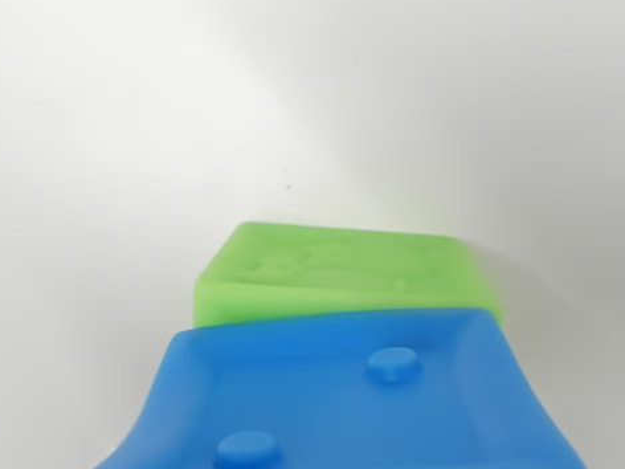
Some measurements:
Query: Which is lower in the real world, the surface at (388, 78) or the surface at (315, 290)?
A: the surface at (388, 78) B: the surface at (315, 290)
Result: A
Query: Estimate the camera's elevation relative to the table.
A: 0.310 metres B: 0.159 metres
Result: B
